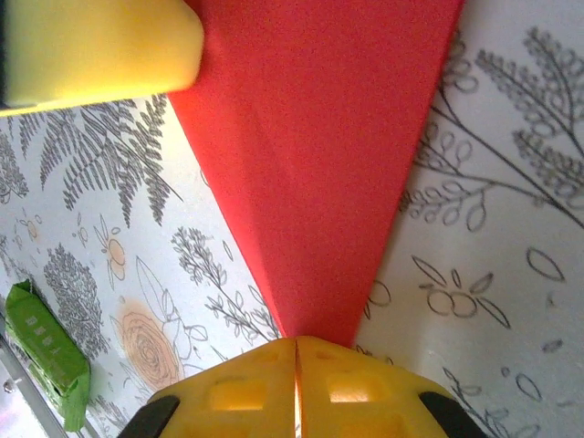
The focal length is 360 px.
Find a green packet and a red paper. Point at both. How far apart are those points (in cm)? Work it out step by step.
Green packet: at (59, 367), depth ≈ 18.2 cm
Red paper: at (303, 111), depth ≈ 7.1 cm
Offset across the image ≈ 15.7 cm
Depth offset = 18.2 − 7.1 = 11.1 cm
Distance = √(offset across the image² + depth offset²) = √(15.7² + 11.1²) = 19.2 cm
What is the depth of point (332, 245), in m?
0.077
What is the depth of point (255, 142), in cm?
8.0
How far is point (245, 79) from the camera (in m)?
0.077
